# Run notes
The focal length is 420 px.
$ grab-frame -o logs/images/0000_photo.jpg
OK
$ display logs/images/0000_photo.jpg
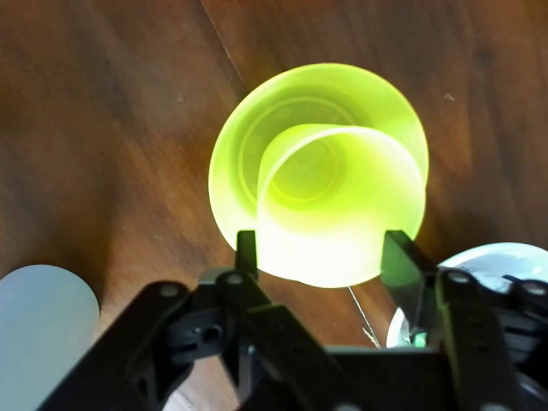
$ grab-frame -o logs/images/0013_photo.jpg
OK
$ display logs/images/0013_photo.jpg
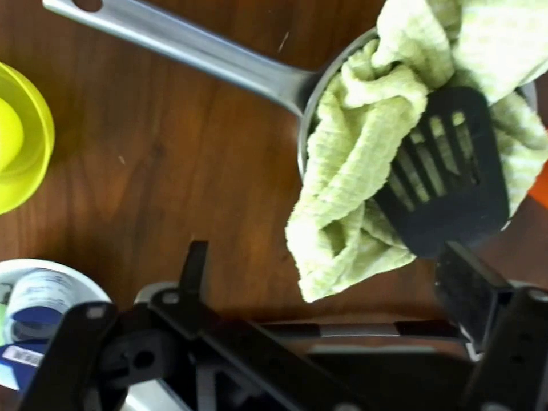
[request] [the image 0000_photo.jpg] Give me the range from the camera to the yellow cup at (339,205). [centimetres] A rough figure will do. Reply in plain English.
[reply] The camera sees the yellow cup at (339,205) at a depth of 25 cm.
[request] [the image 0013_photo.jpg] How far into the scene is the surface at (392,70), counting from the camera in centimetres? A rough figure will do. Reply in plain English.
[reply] Relative to the camera, the surface at (392,70) sits at a depth of 25 cm.
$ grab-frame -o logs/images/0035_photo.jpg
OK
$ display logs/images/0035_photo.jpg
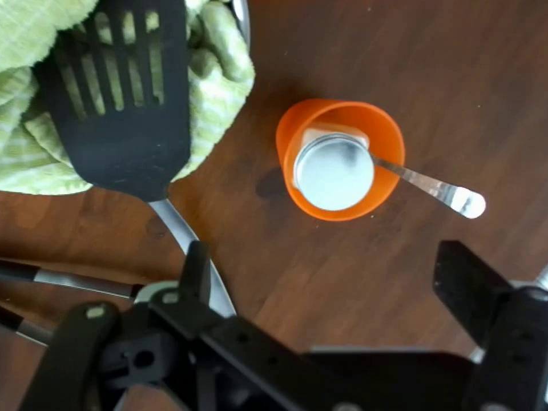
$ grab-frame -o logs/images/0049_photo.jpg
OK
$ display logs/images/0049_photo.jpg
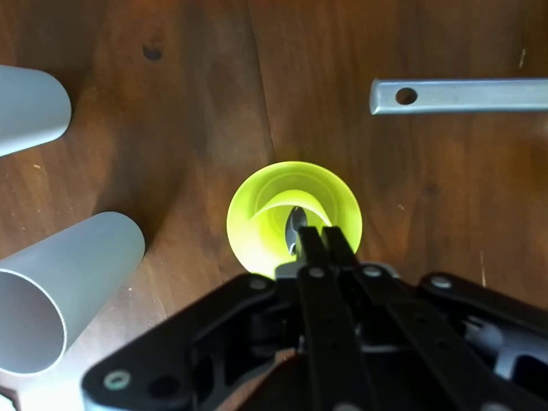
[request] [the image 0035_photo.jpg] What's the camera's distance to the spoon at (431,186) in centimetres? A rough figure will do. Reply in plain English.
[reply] The depth of the spoon at (431,186) is 25 cm.
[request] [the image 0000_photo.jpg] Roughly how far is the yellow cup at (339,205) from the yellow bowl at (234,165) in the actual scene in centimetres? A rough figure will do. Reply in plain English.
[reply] Taking depth into account, the yellow cup at (339,205) and the yellow bowl at (234,165) are 7 cm apart.
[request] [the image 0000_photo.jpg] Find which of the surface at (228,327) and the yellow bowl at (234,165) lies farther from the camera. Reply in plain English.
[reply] Measured from the camera, the farther of the surface at (228,327) and the yellow bowl at (234,165) is the yellow bowl at (234,165).
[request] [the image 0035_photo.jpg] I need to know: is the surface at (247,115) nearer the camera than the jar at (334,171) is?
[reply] Nope
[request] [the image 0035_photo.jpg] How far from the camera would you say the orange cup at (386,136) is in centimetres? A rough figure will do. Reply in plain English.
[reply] Relative to the camera, the orange cup at (386,136) sits at a depth of 28 cm.
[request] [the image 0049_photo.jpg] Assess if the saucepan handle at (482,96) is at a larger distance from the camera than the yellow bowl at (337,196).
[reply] Nope
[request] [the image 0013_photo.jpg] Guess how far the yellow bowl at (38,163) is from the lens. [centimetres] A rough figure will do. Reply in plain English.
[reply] Relative to the camera, the yellow bowl at (38,163) sits at a depth of 30 cm.
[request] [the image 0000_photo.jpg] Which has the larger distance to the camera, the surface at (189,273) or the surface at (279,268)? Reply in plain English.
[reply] Comparing the surface at (189,273) with the surface at (279,268), the object at greater depth is the surface at (189,273).
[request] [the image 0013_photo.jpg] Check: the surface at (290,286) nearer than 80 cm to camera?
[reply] Yep
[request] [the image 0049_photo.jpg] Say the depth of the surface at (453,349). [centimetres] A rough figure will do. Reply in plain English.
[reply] Measured from the camera, the surface at (453,349) is 9 cm away.
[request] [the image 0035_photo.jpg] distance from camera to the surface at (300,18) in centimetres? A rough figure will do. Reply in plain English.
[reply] From where the picture was taken, the surface at (300,18) is about 31 cm away.
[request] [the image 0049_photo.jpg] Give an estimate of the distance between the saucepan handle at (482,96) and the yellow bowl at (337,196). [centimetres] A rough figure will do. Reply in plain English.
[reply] The Euclidean distance from the saucepan handle at (482,96) to the yellow bowl at (337,196) measures 14 cm.
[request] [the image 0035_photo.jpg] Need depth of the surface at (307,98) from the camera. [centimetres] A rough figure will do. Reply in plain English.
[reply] The distance between the lens and the surface at (307,98) is 33 cm.
